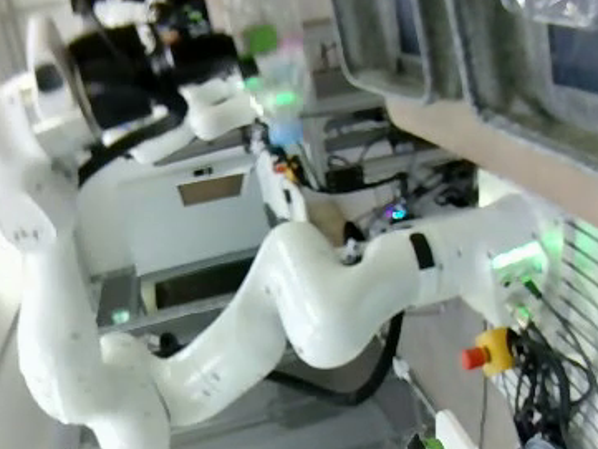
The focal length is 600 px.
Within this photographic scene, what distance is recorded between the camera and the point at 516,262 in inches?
32.78

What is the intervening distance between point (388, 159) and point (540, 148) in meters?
2.040

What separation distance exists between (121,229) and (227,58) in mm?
4918

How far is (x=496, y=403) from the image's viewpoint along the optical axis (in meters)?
2.818

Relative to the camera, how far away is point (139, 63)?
511mm

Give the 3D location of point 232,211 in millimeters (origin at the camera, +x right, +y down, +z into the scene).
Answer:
(-579, -120, 5315)

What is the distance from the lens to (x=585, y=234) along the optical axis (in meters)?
0.728

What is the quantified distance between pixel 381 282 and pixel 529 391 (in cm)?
34.5

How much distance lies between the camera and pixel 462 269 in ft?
2.746

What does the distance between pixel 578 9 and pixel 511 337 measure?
2.157ft

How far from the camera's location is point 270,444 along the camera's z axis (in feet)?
12.926

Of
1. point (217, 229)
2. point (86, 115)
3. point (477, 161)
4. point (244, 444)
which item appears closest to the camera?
point (86, 115)

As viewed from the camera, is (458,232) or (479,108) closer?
(479,108)

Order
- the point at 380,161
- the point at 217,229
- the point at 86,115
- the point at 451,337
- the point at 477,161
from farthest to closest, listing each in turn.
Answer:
the point at 217,229, the point at 451,337, the point at 380,161, the point at 477,161, the point at 86,115

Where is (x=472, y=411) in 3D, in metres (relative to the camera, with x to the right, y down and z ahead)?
(0.989, 1.008, 3.168)

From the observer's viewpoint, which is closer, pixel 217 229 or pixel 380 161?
pixel 380 161

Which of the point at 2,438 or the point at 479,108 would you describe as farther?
the point at 2,438

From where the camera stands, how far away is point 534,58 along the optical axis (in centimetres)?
50.9

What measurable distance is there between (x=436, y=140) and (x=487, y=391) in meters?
2.438

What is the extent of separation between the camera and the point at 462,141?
28.73 inches

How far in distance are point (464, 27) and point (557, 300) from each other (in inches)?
18.76

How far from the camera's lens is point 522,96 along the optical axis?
52.2 cm

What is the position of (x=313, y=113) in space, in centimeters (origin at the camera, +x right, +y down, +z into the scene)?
(5.9, -40.7, 219.6)
